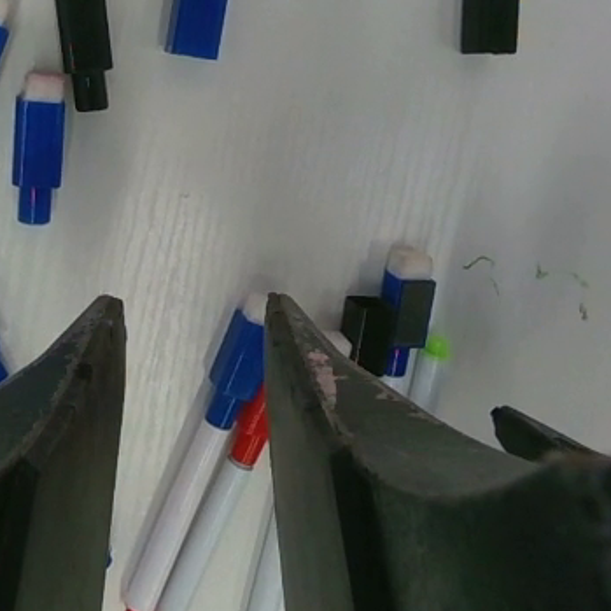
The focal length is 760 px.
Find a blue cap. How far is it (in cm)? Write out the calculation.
Pixel: (235, 375)
Endpoints: (215, 427), (257, 323)
Size in the image = √((257 - 215)² + (427 - 323)²) = 112 px
Physical size ≈ 3.5 cm
Depth = focal length × physical size / size in the image = 760 × 3.5 / 112 = 23.8 cm
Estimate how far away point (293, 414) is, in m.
0.10
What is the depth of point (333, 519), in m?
0.07
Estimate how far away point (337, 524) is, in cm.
6.8
